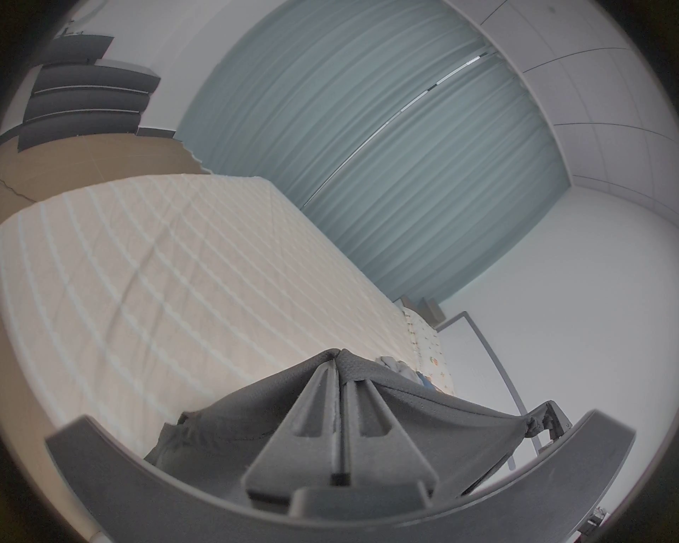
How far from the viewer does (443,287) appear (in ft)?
5.84

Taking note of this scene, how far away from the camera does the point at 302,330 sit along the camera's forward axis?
554 millimetres

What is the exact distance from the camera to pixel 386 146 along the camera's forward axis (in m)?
1.25

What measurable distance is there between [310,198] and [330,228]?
0.994 ft

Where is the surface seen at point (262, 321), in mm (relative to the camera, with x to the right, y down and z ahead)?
(-205, 136, 462)

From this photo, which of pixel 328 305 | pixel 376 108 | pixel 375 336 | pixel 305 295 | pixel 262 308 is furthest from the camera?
pixel 376 108

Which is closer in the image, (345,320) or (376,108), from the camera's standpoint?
(345,320)

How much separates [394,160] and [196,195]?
1.36 meters

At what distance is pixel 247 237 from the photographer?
63.8 cm

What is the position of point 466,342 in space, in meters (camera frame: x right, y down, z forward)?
(1.058, 0.592, 1.263)

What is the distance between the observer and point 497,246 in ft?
4.93

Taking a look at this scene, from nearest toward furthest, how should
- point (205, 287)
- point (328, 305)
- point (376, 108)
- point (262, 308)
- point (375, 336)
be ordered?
1. point (205, 287)
2. point (262, 308)
3. point (328, 305)
4. point (375, 336)
5. point (376, 108)

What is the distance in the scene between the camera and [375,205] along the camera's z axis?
146.5 cm

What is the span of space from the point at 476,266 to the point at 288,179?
6.573 feet

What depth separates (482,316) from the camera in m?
1.33

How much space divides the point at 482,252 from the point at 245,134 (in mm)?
2483

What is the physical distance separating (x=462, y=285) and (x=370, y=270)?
3.400ft

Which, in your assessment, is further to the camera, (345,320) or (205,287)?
(345,320)

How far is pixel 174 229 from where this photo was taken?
39.9cm

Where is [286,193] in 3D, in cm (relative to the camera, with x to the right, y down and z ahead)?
(-44.8, -66.9, 147.4)

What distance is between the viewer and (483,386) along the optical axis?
2.979 feet

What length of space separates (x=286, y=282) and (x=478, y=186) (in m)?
1.74

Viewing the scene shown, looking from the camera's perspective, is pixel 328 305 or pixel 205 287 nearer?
pixel 205 287
